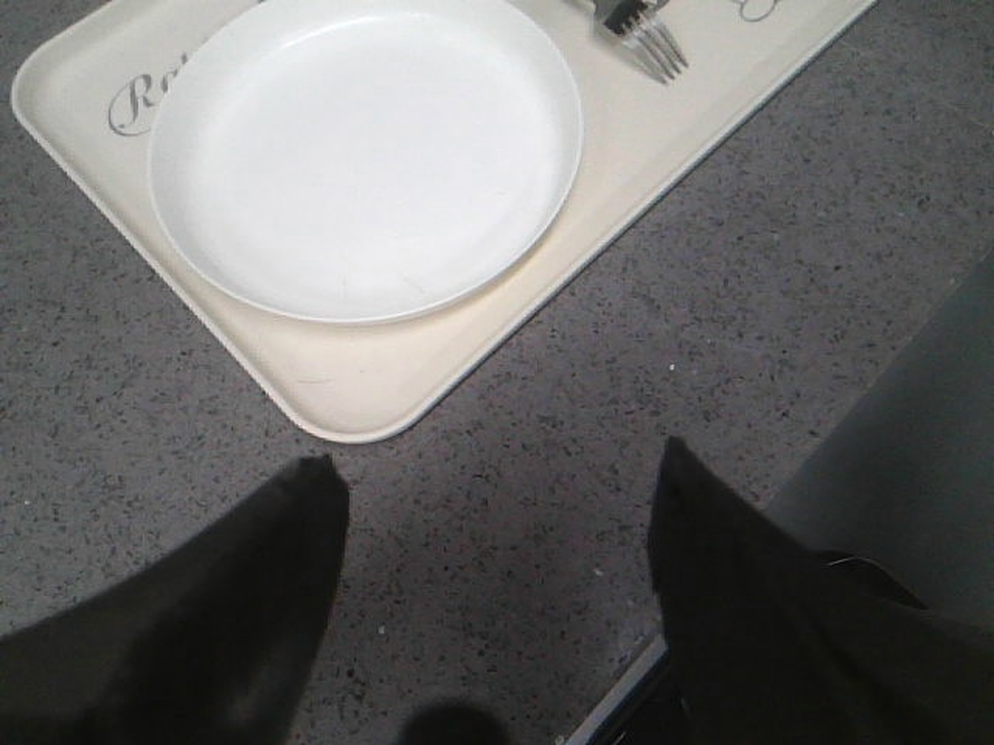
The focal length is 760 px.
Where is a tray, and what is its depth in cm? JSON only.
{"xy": [353, 384], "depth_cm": 29.6}
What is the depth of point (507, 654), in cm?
25.3
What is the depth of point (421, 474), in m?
0.28
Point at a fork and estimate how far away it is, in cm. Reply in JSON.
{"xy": [649, 50], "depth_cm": 35.6}
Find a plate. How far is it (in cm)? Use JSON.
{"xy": [361, 159], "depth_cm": 34.0}
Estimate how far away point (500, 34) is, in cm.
35.7
